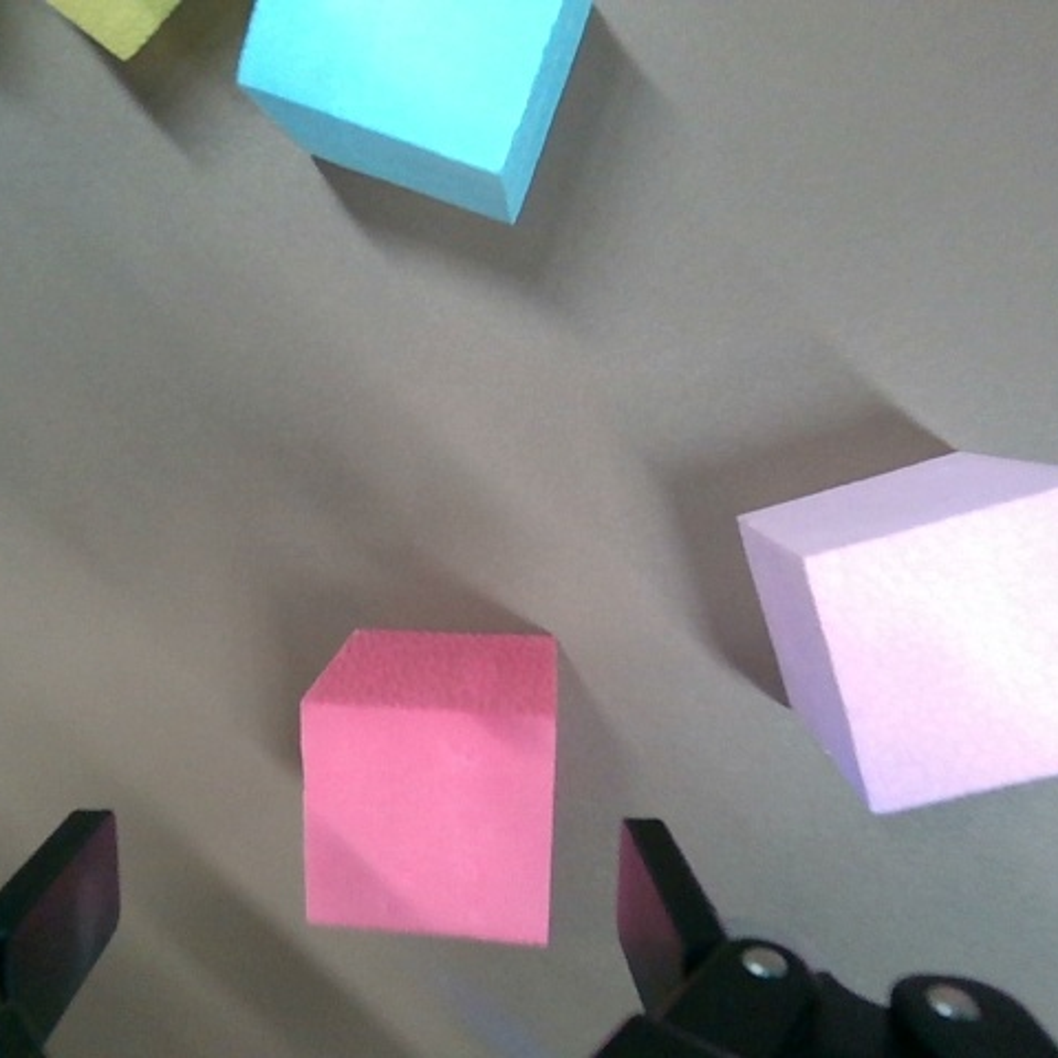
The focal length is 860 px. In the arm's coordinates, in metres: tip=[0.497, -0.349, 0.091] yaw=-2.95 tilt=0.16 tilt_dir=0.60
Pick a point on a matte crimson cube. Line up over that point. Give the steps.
Matte crimson cube: pixel (428, 726)
Spot straight below the gripper: (402, 778)
Gap right in the picture ≈ 0.007 m
Gap up in the picture ≈ 0.013 m
Picture right, in the arm's axes = (cos(yaw), sin(yaw)) = (cos(-2.95), sin(-2.95)) = (-0.982, -0.190)
Picture up, in the arm's axes = (-sin(yaw), cos(yaw)) = (0.190, -0.982)
Move = gap right · picture right + gap up · picture up = 0.007 · (-0.982, -0.190) + 0.013 · (0.190, -0.982) = (-0.004, -0.014) m
New position = tip + move = (0.497, -0.349) + (-0.004, -0.014) = (0.493, -0.363) m
Length of the move = √((-0.004)² + (-0.014)²) = 0.015 m
Lined up before moving (within 0.02 m)? 0.015 < 0.02, so yes
